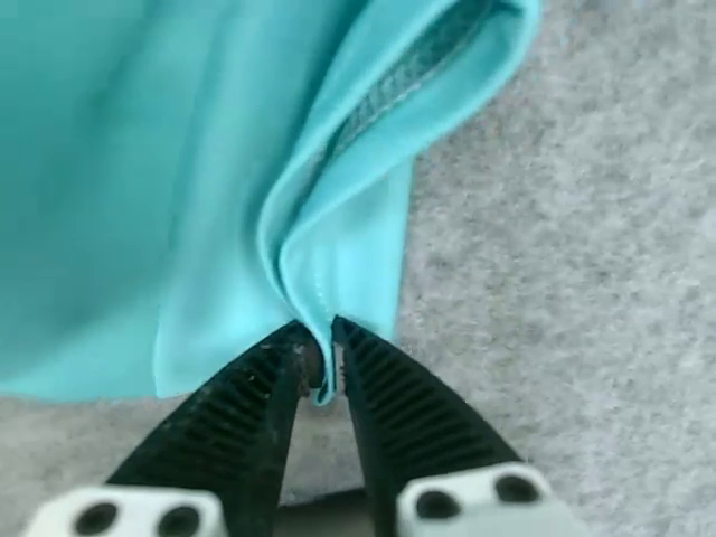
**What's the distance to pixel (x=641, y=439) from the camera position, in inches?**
The camera is 6 inches from pixel (x=641, y=439).

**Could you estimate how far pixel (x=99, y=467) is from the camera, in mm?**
That's 140 millimeters.

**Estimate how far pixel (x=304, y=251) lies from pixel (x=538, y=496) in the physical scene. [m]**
It comes to 0.07 meters.

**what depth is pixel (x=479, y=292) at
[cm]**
13 centimeters from the camera.

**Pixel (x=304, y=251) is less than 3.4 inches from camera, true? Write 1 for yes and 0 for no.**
0

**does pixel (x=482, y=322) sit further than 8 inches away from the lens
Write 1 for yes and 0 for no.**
0

